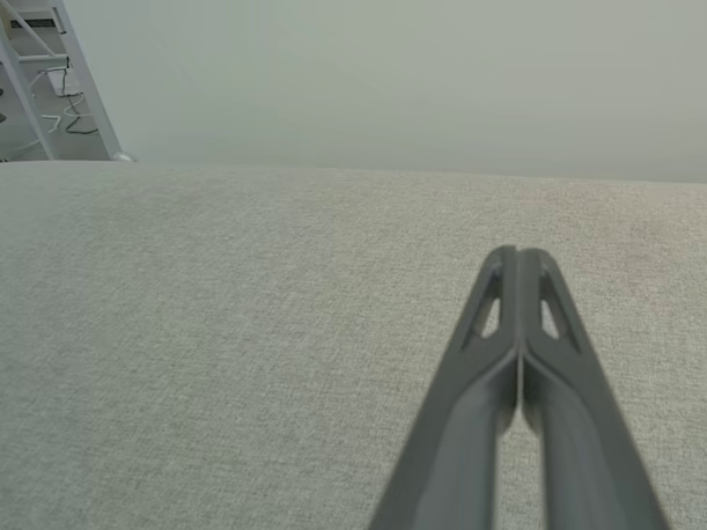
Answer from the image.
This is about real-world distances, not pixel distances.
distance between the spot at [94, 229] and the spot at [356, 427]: 29.5 centimetres
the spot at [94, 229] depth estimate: 47.4 centimetres
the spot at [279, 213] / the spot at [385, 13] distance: 32.4 centimetres
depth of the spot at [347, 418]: 27.8 centimetres
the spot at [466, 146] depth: 70.2 centimetres
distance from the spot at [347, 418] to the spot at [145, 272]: 19.5 centimetres
